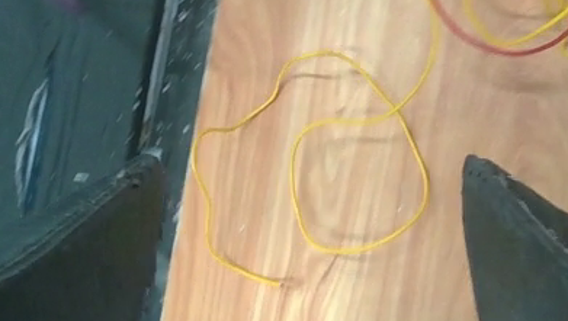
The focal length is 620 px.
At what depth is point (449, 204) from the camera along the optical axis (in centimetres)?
28.7

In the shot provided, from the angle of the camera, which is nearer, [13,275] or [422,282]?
[13,275]

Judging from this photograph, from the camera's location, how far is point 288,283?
318 mm

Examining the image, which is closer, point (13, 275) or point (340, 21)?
point (13, 275)

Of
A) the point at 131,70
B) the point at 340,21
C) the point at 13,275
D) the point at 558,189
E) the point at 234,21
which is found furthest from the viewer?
the point at 131,70

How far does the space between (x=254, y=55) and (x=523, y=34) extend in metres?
0.137

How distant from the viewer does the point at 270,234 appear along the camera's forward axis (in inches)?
12.70

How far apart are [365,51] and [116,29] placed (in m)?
0.151

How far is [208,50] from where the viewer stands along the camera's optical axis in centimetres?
34.3

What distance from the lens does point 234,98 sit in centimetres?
33.4

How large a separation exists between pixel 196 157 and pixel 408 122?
11.7 centimetres

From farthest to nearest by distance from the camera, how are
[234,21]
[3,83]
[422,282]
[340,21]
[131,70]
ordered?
[3,83]
[131,70]
[234,21]
[340,21]
[422,282]

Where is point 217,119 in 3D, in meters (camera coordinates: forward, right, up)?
(0.337, -0.035, 0.022)

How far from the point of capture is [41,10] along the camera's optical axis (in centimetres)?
38.2

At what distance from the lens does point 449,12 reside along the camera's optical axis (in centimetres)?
28.9

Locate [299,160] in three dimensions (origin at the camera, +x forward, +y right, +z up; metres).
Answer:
(0.318, 0.009, 0.001)

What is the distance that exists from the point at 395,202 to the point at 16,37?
254 mm

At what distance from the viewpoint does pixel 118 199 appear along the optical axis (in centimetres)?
12.3

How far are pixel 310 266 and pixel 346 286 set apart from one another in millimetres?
21

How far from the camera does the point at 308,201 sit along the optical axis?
315 millimetres

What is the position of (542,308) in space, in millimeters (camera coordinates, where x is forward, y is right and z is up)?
(89, 37, -21)

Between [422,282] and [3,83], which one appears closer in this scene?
[422,282]

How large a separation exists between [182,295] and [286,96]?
0.119 metres
